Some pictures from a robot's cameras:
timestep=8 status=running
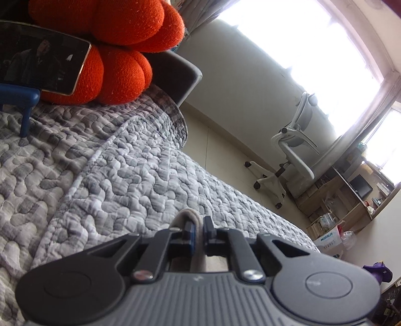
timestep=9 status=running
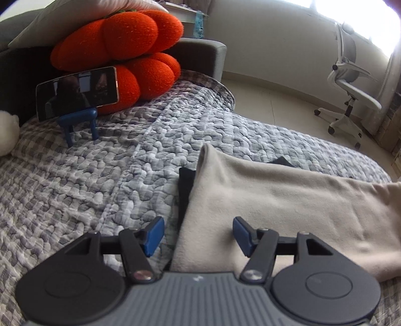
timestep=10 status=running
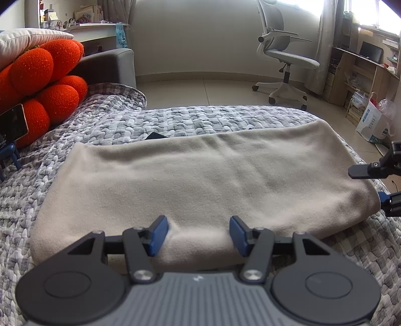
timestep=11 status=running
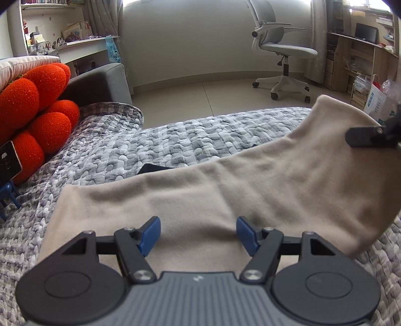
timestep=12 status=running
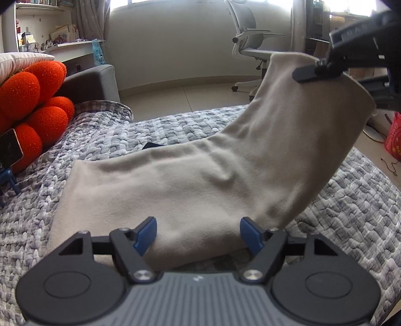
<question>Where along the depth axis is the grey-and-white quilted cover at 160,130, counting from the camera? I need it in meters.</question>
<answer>Approximately 0.35 metres</answer>
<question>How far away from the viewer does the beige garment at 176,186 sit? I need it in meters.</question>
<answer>Approximately 0.21 metres</answer>
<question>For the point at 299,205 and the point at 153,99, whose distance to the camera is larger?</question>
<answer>The point at 153,99</answer>
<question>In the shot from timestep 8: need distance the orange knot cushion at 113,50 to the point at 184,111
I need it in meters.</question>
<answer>Approximately 1.82 metres</answer>
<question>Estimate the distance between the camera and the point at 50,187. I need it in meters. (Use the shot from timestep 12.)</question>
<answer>Approximately 0.25 metres</answer>
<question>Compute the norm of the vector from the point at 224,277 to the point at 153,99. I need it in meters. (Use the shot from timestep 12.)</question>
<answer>Approximately 1.94 metres</answer>
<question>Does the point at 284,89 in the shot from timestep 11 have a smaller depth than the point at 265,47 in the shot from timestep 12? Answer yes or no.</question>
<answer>Yes</answer>
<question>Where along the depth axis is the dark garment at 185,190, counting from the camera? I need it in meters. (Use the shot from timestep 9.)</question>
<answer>Approximately 0.20 metres</answer>
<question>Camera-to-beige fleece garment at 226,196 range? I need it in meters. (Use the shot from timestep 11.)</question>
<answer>Approximately 0.19 metres</answer>
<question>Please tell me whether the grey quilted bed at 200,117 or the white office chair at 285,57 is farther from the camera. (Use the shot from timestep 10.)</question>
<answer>The white office chair</answer>
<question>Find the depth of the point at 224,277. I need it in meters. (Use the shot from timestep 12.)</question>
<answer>Approximately 0.06 metres</answer>
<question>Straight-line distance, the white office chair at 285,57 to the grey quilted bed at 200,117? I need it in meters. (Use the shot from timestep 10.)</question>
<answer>Approximately 1.45 metres</answer>
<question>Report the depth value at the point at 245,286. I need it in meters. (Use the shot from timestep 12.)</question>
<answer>Approximately 0.06 metres</answer>
